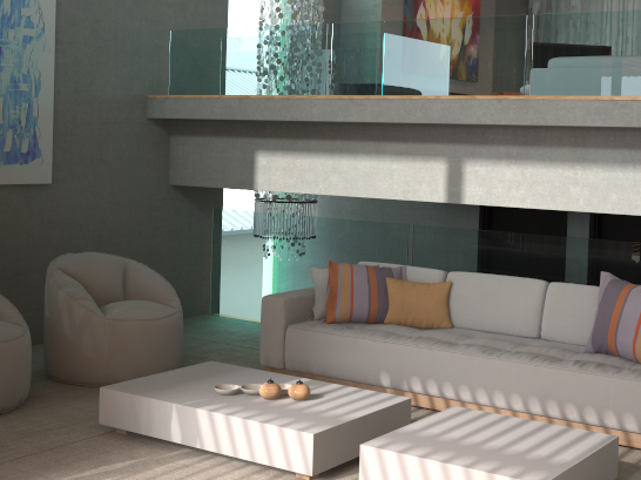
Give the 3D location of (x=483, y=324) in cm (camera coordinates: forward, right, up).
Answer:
(687, 108, -56)

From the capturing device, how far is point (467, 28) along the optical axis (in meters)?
7.26

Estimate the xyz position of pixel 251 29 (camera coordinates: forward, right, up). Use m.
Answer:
(8.40, -0.56, 1.71)

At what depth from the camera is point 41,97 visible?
7.91m

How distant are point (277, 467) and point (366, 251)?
369 cm

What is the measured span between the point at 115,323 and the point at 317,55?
266cm

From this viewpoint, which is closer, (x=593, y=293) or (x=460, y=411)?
(x=460, y=411)

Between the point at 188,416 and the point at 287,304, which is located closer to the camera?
the point at 188,416

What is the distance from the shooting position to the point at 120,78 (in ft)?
28.1

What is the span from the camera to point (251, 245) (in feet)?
30.5

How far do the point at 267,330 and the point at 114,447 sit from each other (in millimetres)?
1731

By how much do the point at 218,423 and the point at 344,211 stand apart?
5.02m

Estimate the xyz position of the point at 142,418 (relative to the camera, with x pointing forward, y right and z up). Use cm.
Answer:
(559, -93, -93)

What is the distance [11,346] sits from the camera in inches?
241

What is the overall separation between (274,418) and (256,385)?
1.89ft

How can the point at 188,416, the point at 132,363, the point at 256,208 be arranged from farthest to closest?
the point at 256,208
the point at 132,363
the point at 188,416

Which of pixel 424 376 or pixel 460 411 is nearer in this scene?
pixel 460 411

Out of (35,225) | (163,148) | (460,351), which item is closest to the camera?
(460,351)

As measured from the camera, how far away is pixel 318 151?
8.19m

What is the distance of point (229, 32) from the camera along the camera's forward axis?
8538 mm

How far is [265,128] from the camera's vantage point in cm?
849

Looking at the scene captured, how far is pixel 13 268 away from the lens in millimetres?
7893

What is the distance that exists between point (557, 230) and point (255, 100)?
2.89 m
